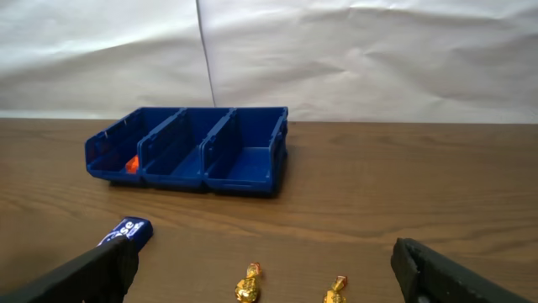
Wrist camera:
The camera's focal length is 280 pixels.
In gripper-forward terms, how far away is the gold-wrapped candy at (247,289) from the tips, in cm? 9.4
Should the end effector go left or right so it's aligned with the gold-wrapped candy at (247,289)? left
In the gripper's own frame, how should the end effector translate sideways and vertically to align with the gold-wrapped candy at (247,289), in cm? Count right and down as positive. -2.1, 16.1
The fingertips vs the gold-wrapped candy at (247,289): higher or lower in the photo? higher
